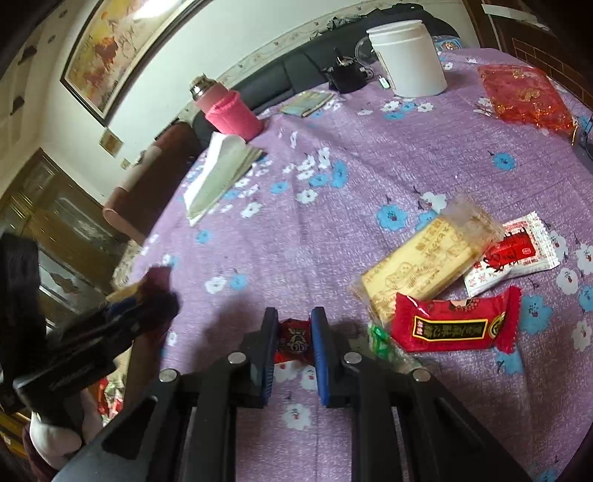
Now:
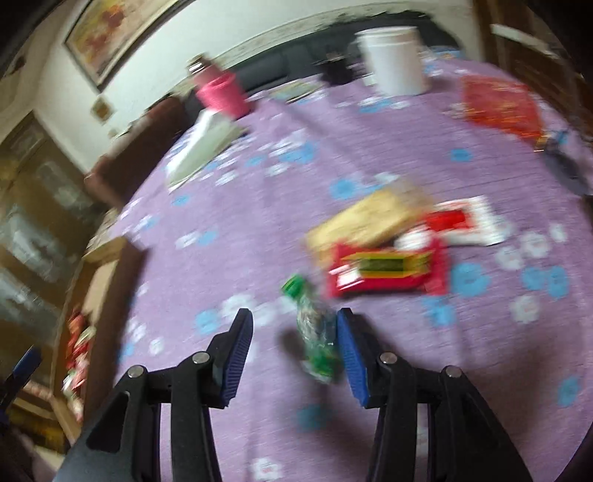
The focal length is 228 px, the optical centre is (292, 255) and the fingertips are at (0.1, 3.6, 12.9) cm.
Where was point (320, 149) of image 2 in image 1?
[352, 169]
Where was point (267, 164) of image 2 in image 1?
[295, 190]
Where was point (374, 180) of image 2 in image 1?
[423, 202]
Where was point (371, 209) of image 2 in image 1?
[434, 244]
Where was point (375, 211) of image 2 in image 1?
[439, 247]
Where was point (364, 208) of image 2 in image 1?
[425, 244]
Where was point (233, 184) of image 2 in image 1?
[260, 216]
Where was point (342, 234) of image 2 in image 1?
[404, 278]
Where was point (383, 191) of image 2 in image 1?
[442, 219]
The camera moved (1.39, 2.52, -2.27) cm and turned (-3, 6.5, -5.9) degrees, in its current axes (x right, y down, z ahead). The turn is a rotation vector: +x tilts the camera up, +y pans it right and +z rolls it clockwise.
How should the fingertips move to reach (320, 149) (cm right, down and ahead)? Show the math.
Same point in image 1: (352, 169)
Lens distortion: too large to triangulate
Estimated depth ≈ 19.9 cm
Right of the camera ≈ 2.6 cm
Down from the camera ≈ -10.0 cm
From the fingertips = (right, down, depth) - fingertips = (2.6, -10.0, 19.9) - (0.1, 3.6, 12.9) = (2.5, -13.6, 7.0) cm
Between the fingers? no
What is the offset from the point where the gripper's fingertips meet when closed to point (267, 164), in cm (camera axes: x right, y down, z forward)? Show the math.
Same point in image 1: (295, 190)
Lens distortion: too large to triangulate
Estimated depth ≈ 24.3 cm
Right of the camera ≈ -2.9 cm
Down from the camera ≈ -10.3 cm
From the fingertips = (right, down, depth) - fingertips = (-2.9, -10.3, 24.3) - (0.1, 3.6, 12.9) = (-3.0, -13.9, 11.4) cm
Between the fingers? no
